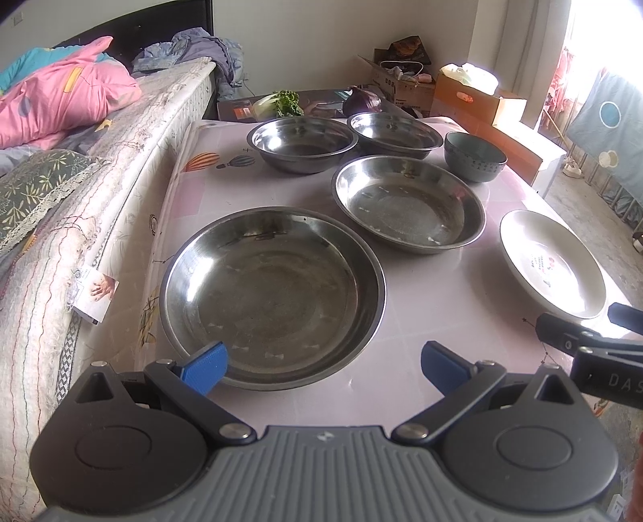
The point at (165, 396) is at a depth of 7.2 centimeters.
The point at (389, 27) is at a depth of 141.8 centimeters.
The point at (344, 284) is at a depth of 28.4 centimeters.
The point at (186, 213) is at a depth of 36.2 centimeters.
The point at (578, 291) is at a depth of 29.5 centimeters.
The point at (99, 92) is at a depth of 49.6 centimeters.
